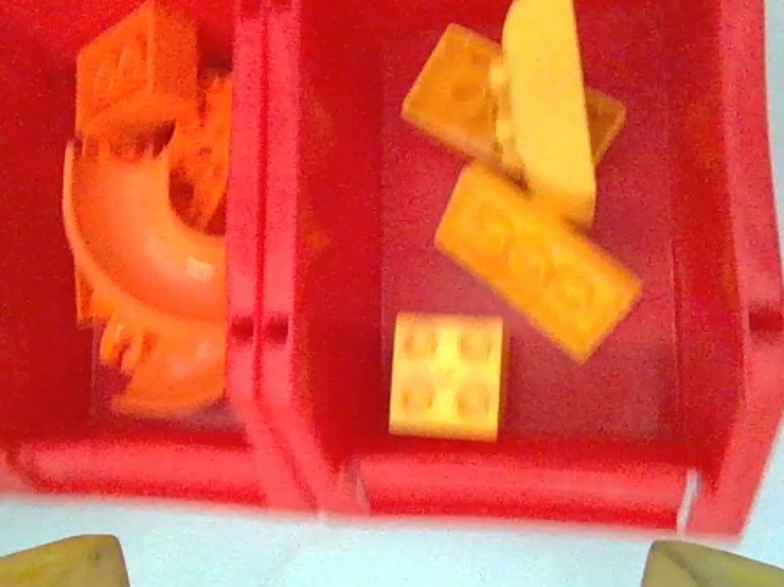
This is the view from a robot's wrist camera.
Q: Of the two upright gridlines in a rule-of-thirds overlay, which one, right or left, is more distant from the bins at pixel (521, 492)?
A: Left
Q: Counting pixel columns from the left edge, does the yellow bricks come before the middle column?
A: No
